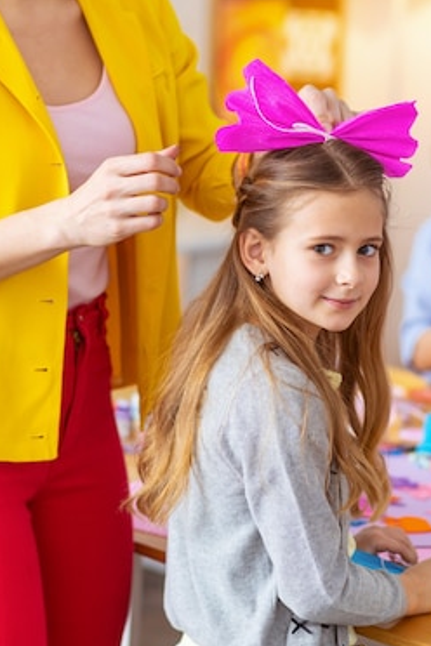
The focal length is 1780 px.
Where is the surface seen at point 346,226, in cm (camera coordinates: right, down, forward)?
(14, -10, 186)

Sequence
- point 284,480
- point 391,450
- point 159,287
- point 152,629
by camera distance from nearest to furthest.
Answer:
point 284,480
point 159,287
point 391,450
point 152,629

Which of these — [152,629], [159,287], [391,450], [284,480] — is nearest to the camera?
[284,480]

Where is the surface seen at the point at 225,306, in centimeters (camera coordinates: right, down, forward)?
(1, -2, 194)

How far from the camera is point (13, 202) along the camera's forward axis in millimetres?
1969

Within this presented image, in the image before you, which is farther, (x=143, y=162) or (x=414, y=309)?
(x=414, y=309)

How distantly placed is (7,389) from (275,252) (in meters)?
0.34

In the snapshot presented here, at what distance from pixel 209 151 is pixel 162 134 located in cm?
9

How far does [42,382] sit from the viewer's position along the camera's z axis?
1.98m

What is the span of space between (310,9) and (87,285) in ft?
7.97

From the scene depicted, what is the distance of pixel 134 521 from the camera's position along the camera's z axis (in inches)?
89.6

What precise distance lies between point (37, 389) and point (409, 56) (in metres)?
2.58

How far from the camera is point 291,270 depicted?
1.88 m

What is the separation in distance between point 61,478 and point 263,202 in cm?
41

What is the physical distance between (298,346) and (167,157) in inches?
9.7

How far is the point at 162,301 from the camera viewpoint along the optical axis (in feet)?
7.17

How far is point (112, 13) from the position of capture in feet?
7.02

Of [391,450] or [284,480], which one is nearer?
[284,480]

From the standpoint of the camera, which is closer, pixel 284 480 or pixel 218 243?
pixel 284 480

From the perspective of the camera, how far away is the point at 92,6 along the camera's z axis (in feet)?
6.93

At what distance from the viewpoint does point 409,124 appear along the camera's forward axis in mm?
1921

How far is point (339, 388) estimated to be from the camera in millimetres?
2031

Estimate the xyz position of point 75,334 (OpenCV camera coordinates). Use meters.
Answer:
(-0.16, 0.01, 2.04)
